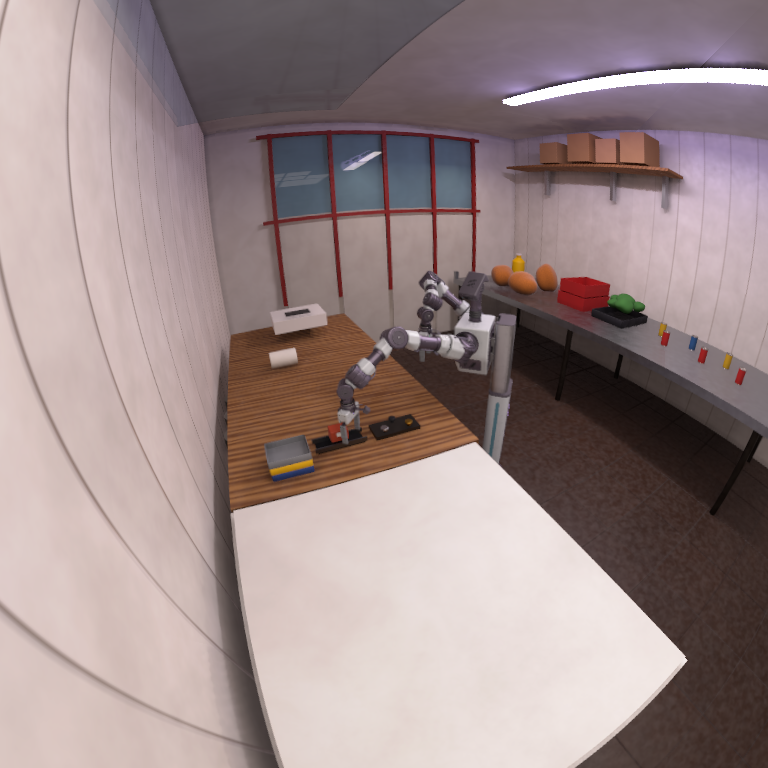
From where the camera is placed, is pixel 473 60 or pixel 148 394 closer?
pixel 148 394

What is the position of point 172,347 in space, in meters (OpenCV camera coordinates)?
(-0.855, -0.147, 1.269)

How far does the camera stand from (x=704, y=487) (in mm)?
2031

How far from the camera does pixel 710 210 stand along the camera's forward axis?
212.7cm

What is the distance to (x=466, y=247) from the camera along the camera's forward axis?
4.737 metres

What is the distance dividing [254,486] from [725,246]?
420.9cm

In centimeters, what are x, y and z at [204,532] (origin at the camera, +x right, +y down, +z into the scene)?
(-64.2, 53.1, 109.4)

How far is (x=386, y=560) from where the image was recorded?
3.303ft

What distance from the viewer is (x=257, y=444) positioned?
63.16 inches

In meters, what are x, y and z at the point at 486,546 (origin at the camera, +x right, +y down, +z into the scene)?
(0.325, 0.515, 1.024)

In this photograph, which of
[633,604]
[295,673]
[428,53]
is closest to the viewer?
[295,673]

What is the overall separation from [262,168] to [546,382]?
13.287 ft

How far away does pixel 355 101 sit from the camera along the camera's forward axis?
269.5 centimetres

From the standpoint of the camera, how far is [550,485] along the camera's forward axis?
2370 mm

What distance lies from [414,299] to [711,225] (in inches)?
150.20

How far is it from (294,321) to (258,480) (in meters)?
1.564

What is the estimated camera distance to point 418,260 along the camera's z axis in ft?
14.984

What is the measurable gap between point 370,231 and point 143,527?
13.726 ft

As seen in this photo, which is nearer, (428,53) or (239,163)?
(428,53)

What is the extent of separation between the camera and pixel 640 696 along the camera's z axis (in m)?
0.483

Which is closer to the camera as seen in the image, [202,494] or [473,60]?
[202,494]

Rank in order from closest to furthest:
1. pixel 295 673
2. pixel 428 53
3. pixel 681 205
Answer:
1. pixel 295 673
2. pixel 428 53
3. pixel 681 205

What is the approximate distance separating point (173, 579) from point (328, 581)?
0.450 metres
